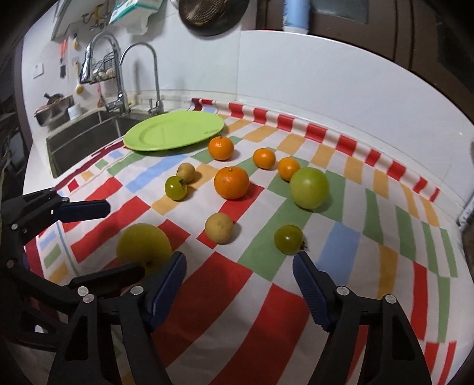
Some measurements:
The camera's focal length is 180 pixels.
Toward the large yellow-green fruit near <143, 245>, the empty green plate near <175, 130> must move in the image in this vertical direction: down.
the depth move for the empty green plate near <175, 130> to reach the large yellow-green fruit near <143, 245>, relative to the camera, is closer
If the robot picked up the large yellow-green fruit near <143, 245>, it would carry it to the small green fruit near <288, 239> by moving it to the right in the frame.
